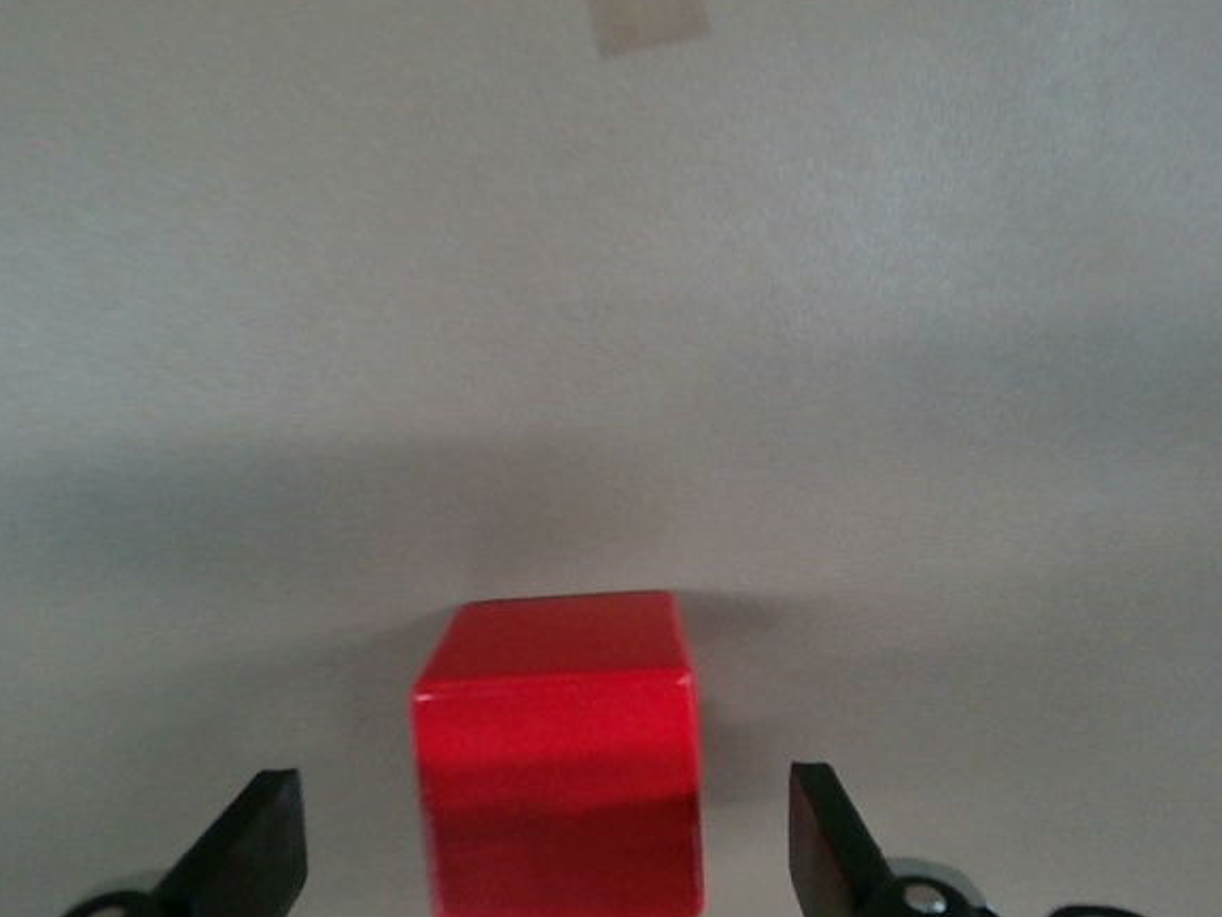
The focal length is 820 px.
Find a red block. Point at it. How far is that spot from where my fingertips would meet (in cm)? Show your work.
Where the fingertips would meet: pixel (551, 783), depth ≈ 16.4 cm
Red block: pixel (550, 701), depth ≈ 14.1 cm
Forward = object depth − fingertip depth = 14.1 − 16.4 = -2.3 cm
Right of the fingertips ≈ 0.1 cm
Down from the fingertips ≈ -2.3 cm
Total distance = √(forward² + right² + down²) = √((-2.3)² + 0.1² + (-2.3)²) = 3.3 cm
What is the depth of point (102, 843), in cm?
18.9
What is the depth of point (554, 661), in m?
0.149
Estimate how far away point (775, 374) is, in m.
0.176
